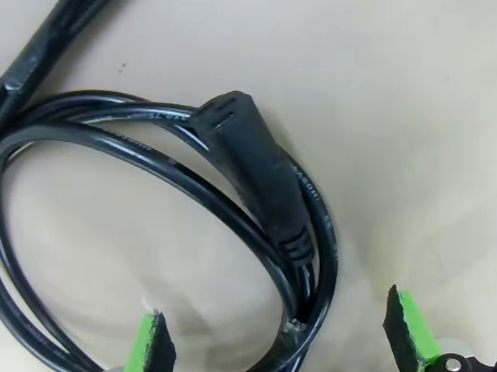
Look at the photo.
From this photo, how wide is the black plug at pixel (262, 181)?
The span of the black plug at pixel (262, 181) from edge to edge is 1.7 centimeters.
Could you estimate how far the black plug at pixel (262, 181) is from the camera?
In camera coordinates, the black plug at pixel (262, 181) has a depth of 10.5 centimeters.
